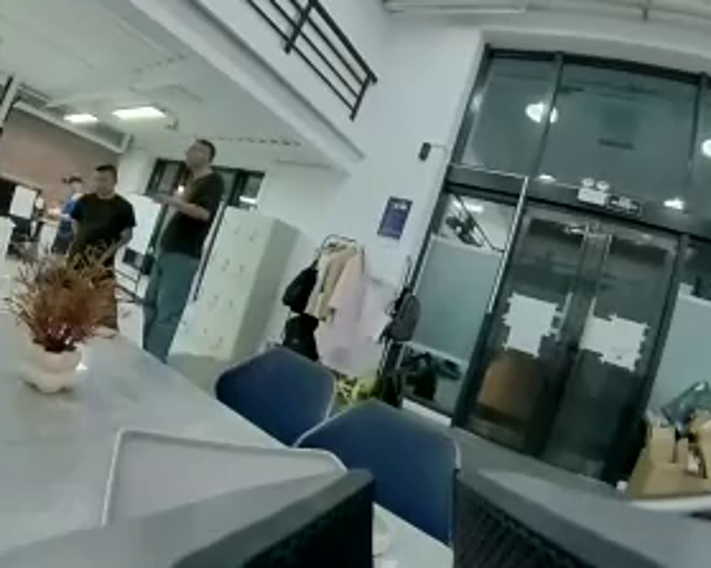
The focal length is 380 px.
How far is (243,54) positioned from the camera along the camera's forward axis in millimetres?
2856

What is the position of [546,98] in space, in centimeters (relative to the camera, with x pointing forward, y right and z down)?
(379.5, 210.8, -214.1)

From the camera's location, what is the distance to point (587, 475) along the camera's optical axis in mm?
2982

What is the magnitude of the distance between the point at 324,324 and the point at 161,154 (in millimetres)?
5223

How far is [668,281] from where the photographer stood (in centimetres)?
290.6

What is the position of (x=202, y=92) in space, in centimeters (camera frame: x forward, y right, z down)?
(375.5, -162.8, -197.9)

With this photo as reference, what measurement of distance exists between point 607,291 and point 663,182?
1298 mm

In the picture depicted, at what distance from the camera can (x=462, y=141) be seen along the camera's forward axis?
4.167 m

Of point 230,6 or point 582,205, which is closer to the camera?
point 230,6

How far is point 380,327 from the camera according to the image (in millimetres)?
3438

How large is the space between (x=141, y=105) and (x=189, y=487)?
4.859 m

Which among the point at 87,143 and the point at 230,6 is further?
the point at 87,143

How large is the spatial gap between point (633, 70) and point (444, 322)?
359.8 cm

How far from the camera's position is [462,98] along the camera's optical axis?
13.038ft

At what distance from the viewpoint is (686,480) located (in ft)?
6.437

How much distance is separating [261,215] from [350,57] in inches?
82.77

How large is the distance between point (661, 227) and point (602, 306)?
0.979 meters

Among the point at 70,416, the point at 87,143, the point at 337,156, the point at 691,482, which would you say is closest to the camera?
the point at 70,416

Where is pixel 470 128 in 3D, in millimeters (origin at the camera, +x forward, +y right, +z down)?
(4171, 1294, -1821)

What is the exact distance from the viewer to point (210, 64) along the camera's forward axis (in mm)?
2701

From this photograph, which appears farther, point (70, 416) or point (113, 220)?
point (113, 220)

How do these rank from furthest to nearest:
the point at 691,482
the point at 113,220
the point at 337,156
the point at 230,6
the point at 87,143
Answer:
the point at 87,143 > the point at 337,156 > the point at 113,220 > the point at 230,6 > the point at 691,482

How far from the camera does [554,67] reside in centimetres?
379.1
